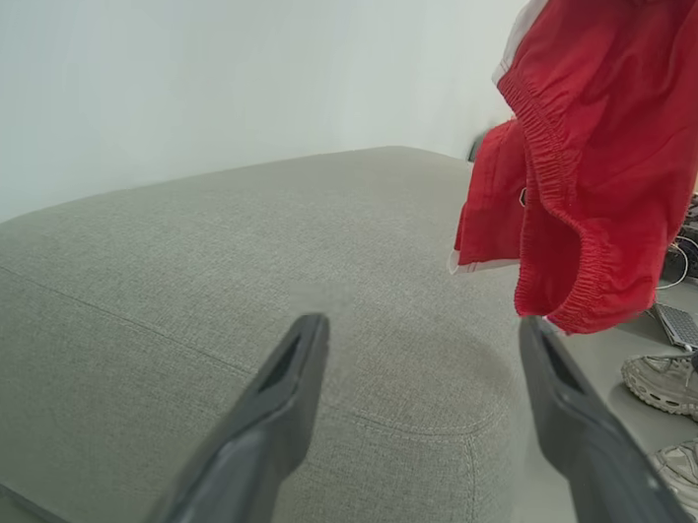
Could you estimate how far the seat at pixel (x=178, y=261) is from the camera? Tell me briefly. 0.428 metres.
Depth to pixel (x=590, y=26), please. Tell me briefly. Depth: 0.260 metres.
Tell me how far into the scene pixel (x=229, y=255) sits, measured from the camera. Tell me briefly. Its depth is about 0.443 metres.
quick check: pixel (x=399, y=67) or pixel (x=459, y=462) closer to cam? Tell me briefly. Pixel (x=459, y=462) is closest.
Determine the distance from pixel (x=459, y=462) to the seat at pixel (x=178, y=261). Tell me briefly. Somewhere around 0.283 metres.
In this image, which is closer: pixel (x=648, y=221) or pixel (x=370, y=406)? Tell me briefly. Pixel (x=648, y=221), by the look of it.
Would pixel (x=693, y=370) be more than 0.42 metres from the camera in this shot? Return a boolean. True
